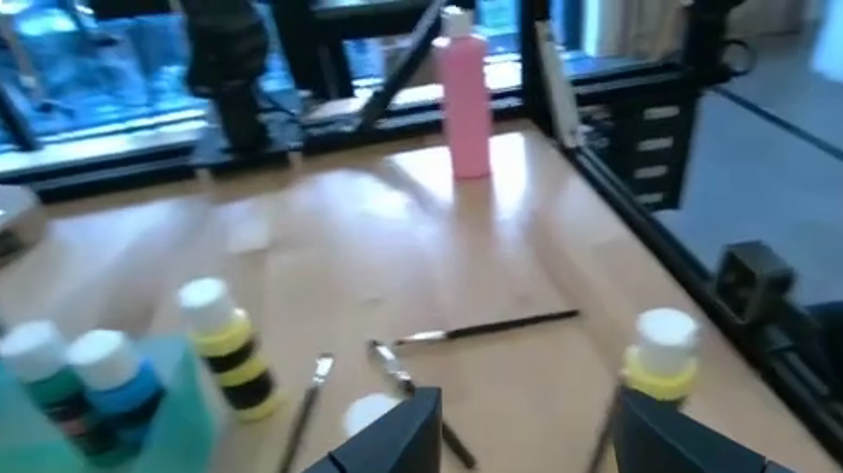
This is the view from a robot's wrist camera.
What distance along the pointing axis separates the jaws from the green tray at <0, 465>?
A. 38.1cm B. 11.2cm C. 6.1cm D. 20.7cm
D
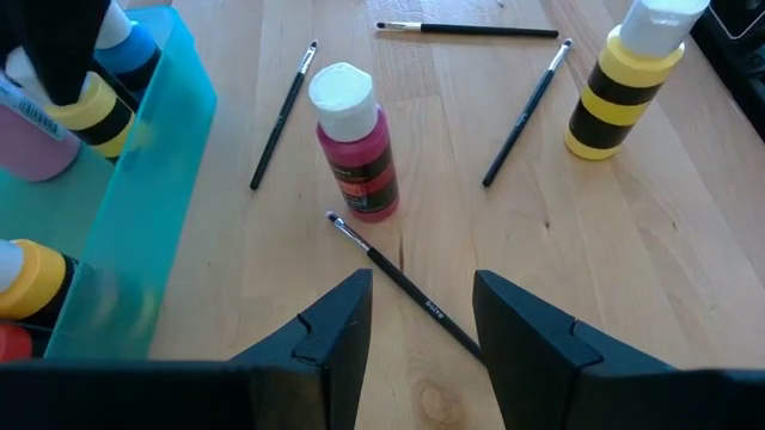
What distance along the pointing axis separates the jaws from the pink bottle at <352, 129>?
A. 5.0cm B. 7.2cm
B
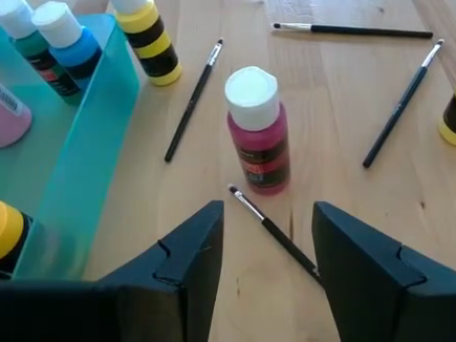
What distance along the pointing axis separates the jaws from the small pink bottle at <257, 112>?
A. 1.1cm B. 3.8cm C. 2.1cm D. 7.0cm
D
